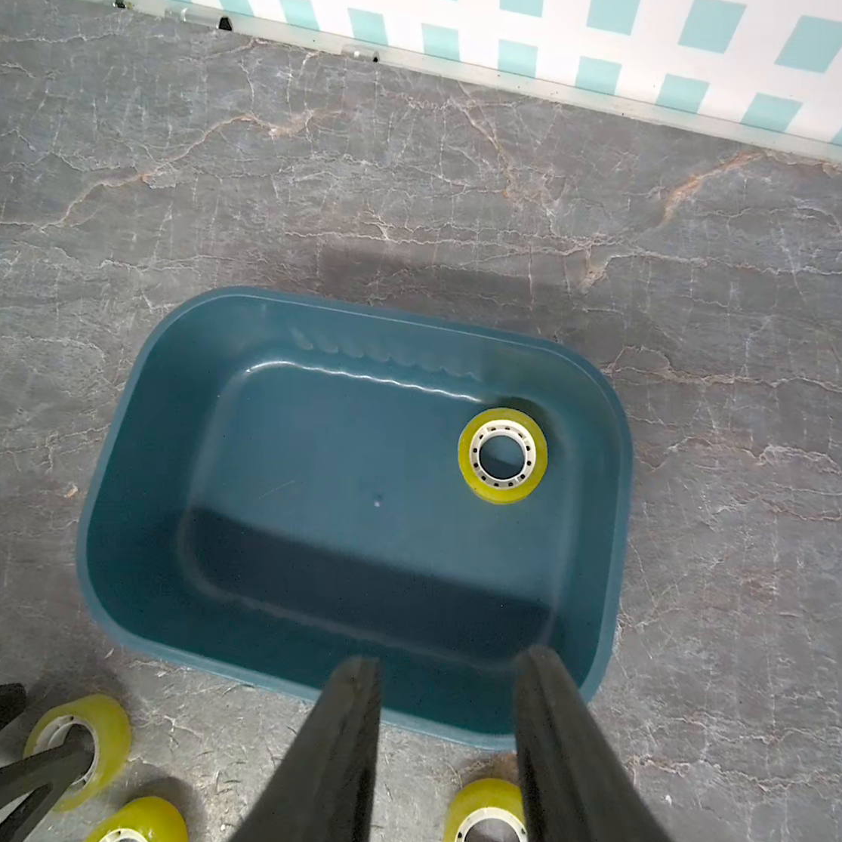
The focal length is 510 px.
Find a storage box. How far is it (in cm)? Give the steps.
Pixel: (124, 438)
Opposite edges: (101, 455), (624, 568)
Apparent span = √((624 - 101)² + (568 - 455)²) = 535 px
Actual span ≈ 24.9 cm
Distance = focal length · actual span / apparent span = 510 · 24.9 / 535 = 23.7 cm
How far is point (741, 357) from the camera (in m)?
0.301
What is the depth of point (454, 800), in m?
0.254
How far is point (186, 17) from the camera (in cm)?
40.4
